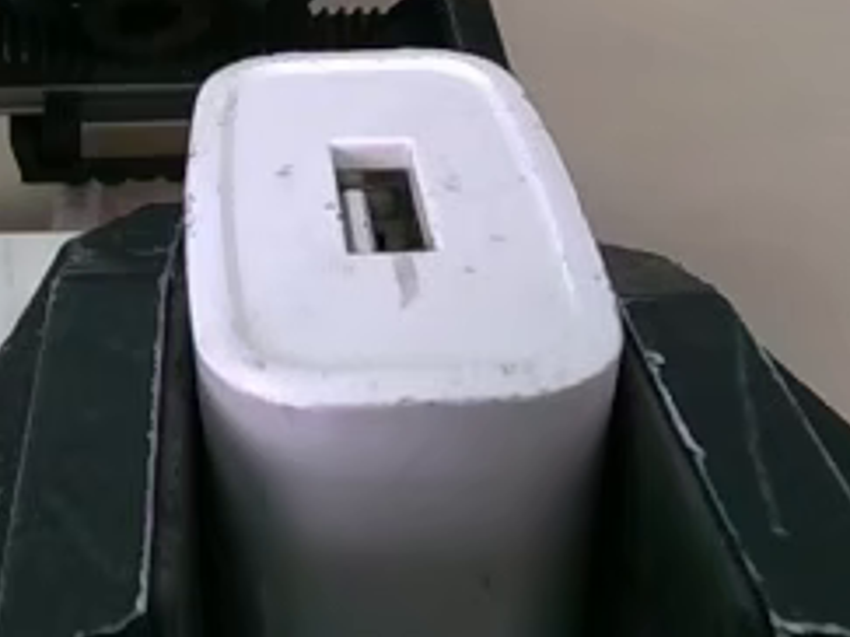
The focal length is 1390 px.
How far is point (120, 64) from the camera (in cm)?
17.3
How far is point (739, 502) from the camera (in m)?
0.06
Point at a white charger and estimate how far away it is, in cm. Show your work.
Pixel: (390, 337)
Edges: (211, 481), (596, 481)
Size in pixels = 596 - 211 = 385 px
True size ≈ 2.0 cm
Distance = focal length × true size / size in pixels = 1390 × 2.0 / 385 = 7.2 cm
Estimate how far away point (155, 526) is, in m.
0.06
